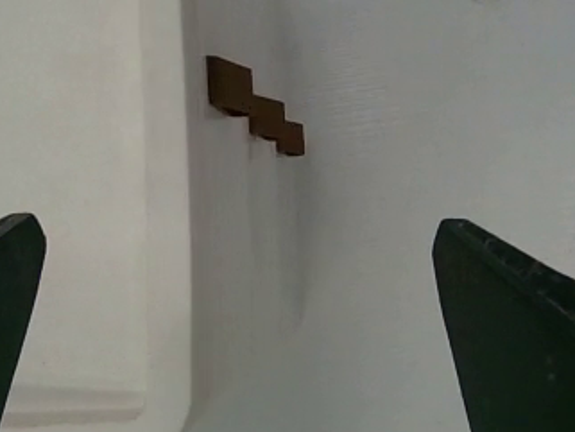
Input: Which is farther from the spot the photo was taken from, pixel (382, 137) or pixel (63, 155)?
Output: Pixel (382, 137).
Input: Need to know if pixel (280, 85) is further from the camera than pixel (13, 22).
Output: Yep.
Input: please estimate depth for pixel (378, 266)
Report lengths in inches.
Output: 18.7 inches.
